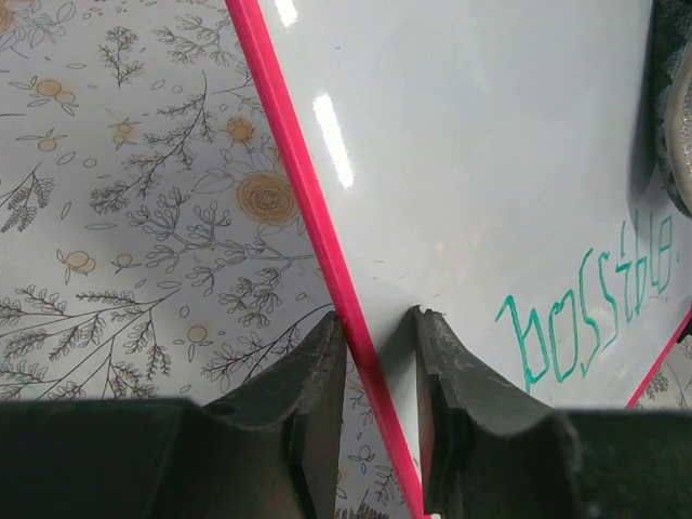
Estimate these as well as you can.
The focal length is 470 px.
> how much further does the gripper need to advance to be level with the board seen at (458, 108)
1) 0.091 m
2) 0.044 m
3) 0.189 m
2) 0.044 m
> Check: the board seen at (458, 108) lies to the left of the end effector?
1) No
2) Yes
1) No
